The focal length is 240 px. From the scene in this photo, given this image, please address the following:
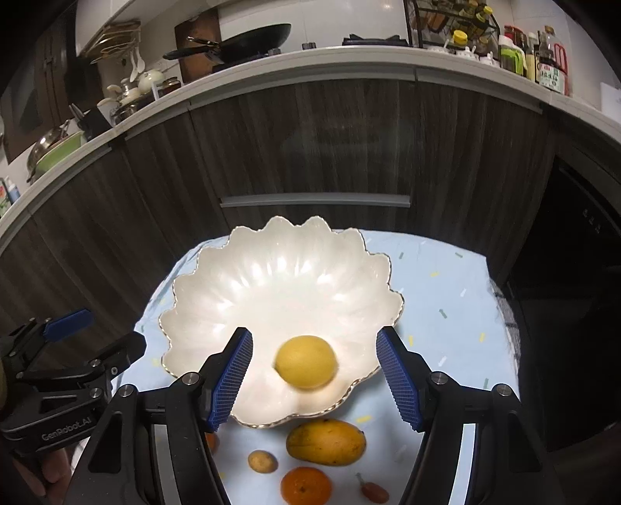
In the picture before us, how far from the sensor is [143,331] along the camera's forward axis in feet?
0.97

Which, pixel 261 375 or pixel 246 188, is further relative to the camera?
pixel 246 188

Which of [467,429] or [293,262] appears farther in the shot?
[293,262]

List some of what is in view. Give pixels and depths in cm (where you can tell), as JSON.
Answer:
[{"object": "frying pan", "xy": [248, 37]}, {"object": "white scalloped bowl", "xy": [271, 249], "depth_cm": 35.7}, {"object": "light blue cloth", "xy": [446, 295], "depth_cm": 29.7}, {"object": "mango", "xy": [326, 441], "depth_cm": 17.2}, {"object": "small brown round fruit", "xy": [262, 460], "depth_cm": 17.0}, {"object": "small red fruit", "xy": [375, 490]}]

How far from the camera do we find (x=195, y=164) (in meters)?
0.63

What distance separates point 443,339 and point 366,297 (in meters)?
0.11

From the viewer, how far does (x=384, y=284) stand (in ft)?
0.86

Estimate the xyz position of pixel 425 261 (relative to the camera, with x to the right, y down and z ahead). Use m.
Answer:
(0.173, -0.010, 0.346)

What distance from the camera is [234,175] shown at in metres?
0.64

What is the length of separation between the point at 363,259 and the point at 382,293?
0.06 m

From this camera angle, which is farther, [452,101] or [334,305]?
[452,101]

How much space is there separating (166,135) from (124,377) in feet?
2.23

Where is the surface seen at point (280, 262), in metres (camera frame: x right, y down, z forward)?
(-0.051, -0.008, 0.357)

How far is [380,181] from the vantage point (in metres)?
0.57

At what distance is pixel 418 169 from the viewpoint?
1.718 feet

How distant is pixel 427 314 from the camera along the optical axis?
0.28m

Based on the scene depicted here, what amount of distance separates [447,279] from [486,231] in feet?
1.47

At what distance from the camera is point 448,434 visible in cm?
4.8
